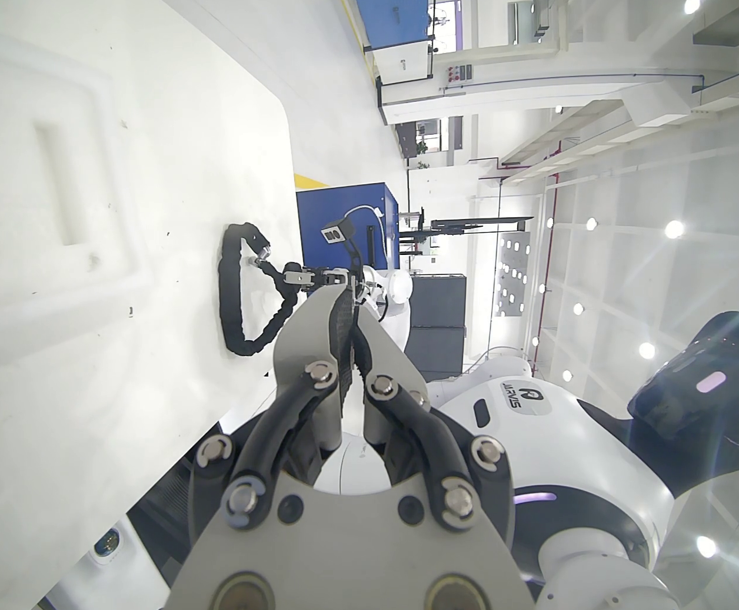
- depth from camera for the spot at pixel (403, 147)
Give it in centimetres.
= 662.2
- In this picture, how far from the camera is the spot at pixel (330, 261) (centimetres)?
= 99.0
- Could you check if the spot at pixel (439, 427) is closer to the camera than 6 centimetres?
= nope
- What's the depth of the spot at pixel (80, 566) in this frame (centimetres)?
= 37.8
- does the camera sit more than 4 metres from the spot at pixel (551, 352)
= yep
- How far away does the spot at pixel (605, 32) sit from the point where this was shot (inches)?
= 160.8
